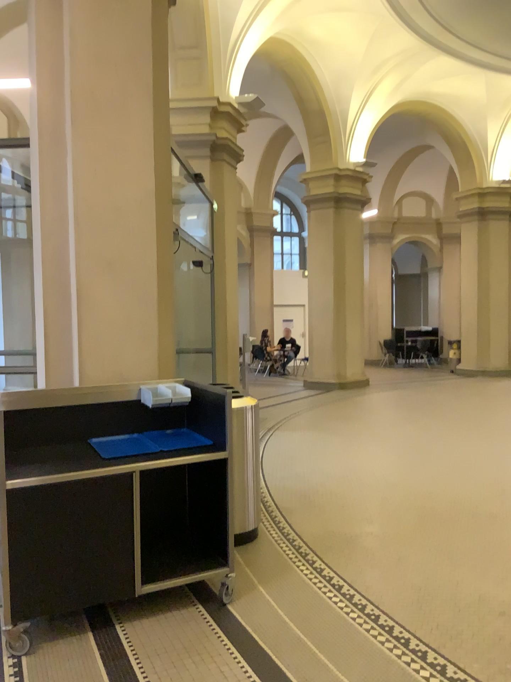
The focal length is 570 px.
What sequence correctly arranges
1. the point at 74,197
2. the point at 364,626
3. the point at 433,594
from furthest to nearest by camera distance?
the point at 74,197
the point at 433,594
the point at 364,626

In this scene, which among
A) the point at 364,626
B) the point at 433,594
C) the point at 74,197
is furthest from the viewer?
the point at 74,197

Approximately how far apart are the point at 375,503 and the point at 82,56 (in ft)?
12.9

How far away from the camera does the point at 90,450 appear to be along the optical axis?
10.8 feet

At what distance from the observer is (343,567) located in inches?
141

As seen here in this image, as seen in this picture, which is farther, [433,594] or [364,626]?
[433,594]

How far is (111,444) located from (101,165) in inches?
69.9

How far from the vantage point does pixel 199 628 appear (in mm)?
2908

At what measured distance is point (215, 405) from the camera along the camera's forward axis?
3.36m

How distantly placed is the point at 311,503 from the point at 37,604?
2460mm

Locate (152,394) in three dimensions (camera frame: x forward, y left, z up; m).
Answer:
(3.64, 0.67, -0.35)

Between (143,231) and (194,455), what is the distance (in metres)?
1.58

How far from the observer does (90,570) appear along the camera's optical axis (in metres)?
2.90

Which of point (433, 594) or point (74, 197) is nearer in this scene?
point (433, 594)

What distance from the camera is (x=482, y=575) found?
3463mm

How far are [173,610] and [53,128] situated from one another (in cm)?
305

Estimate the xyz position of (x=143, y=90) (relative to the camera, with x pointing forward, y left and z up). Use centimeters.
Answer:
(378, 75, 165)

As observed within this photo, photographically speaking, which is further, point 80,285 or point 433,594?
point 80,285

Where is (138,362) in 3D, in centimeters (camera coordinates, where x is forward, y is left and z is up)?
(385, 80, -16)

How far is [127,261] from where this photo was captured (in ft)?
12.4

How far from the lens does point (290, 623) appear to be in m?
2.94

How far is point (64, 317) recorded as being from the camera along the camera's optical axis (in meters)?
3.79

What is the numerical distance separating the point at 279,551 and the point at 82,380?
1.74m
